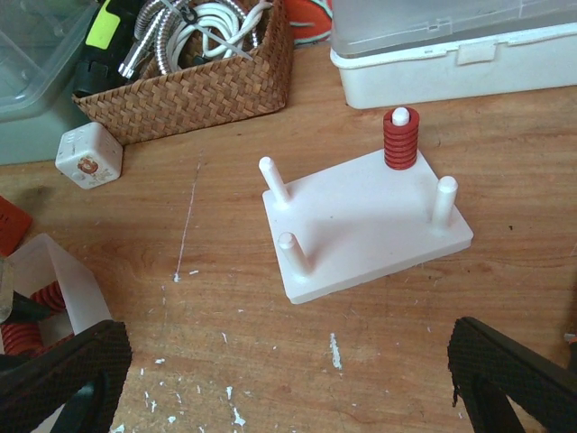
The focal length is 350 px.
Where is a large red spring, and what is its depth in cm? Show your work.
Location: (401, 137)
Opposite edges: (384, 138), (417, 138)
Apparent size = 417 - 384 = 33 px
Real size ≈ 2.8 cm
Depth = focal length · real size / apparent size = 350 · 2.8 / 33 = 29.7 cm
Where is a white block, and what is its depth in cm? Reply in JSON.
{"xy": [357, 216], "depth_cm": 31.6}
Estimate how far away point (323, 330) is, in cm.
28.4
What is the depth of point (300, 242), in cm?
31.7
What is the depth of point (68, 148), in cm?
42.5
